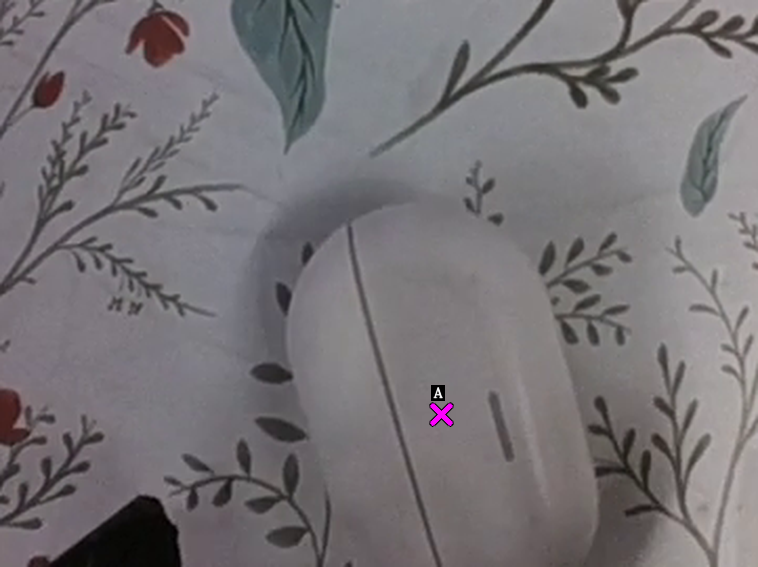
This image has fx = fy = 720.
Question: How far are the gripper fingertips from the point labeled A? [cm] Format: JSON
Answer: {"value_cm": 2.1}

